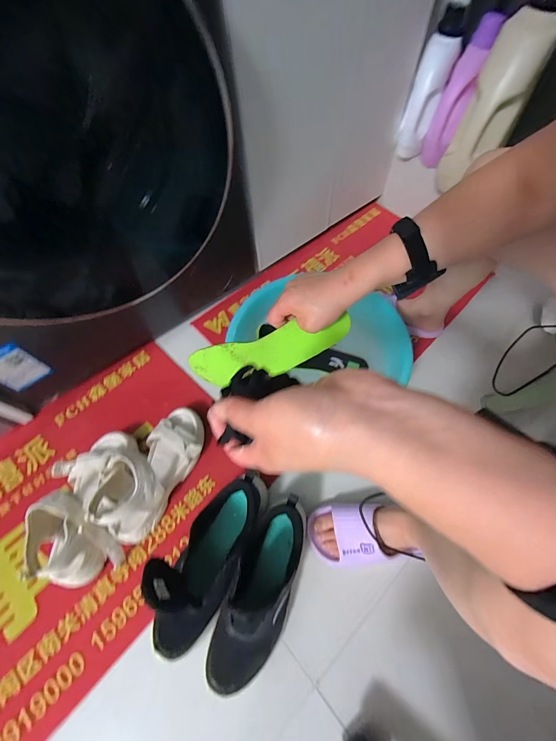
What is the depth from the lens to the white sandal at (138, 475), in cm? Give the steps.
Opposite edges: (191, 408), (109, 533)
Actual size parallel to the image plane ≈ 28.4 cm
Size in pixels = √((191 - 109)² + (533 - 408)²) = 149 px
Focal length ≈ 300 px
Distance from the camera = focal length · actual size / size in pixels = 300 · 28.4 / 149 = 57.2 cm
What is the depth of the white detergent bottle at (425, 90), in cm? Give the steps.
Opposite edges: (460, 3), (398, 158)
Actual size parallel to the image plane ≈ 45.7 cm
Size in pixels = √((460 - 398)² + (158 - 3)²) = 167 px
Distance from the camera = focal length · actual size / size in pixels = 300 · 45.7 / 167 = 82.1 cm
